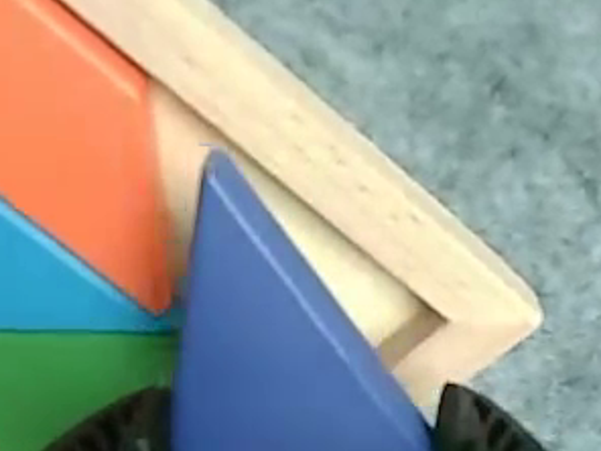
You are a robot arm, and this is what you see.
**Taking depth into account, what's the distance between the surface at (447,147) and the surface at (70,13)?**
0.053 m

**Taking depth into account, what's the distance between the surface at (545,70) and the surface at (309,66)?**
0.030 m

**Taking depth into account, what's the distance between the surface at (597,295) and the surface at (293,102)?**
0.056 m

**From the camera, how far is the surface at (264,92)?**
0.115 m

**What's the distance from my viewpoint to the surface at (545,70)?**
0.120 m

**What's the depth to the surface at (70,13)?**
0.111 m

**What's the range from the camera to the surface at (293,102)?**
0.115 m

**Estimate how far from the lens the surface at (309,66) is.**
0.121 m

